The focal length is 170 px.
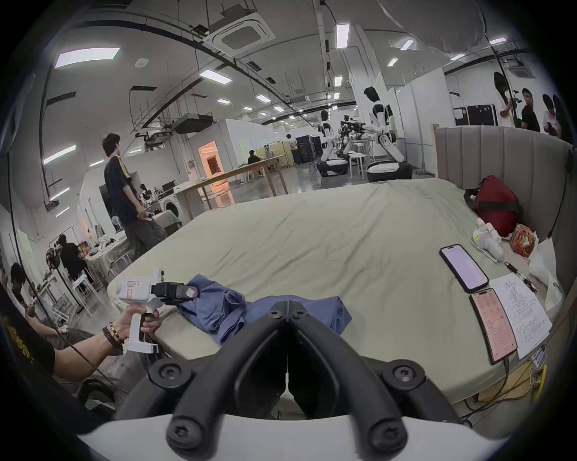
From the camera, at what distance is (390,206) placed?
2.118ft

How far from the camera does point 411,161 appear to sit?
2.881 m

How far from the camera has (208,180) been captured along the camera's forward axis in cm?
219.4

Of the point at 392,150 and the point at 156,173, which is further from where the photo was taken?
the point at 156,173

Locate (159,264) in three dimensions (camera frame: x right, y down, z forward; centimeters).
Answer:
(-67.0, 17.4, 70.9)

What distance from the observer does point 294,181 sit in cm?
446.8

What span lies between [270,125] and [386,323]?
906.7 cm

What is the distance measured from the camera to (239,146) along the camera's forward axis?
6813mm

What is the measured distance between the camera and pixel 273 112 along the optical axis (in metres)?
7.058

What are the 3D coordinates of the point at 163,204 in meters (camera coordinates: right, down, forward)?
(-2.290, -0.477, 2.570)

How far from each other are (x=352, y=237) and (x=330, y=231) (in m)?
0.093

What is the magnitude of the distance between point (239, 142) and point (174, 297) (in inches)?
310.30

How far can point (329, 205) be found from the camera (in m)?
0.836

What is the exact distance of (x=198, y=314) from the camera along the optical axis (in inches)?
12.60

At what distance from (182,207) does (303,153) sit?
6.476 m

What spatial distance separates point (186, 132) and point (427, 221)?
27.274ft

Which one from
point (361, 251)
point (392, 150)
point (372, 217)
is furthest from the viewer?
point (392, 150)

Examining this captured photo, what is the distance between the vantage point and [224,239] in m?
0.770

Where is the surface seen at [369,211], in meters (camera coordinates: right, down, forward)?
(0.336, -0.080, 0.652)

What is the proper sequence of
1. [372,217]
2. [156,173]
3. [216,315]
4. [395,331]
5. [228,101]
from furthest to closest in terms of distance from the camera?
1. [228,101]
2. [156,173]
3. [372,217]
4. [216,315]
5. [395,331]

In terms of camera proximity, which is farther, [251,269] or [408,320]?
[251,269]

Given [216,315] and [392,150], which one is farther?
[392,150]

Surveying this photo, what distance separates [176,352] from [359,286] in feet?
1.457
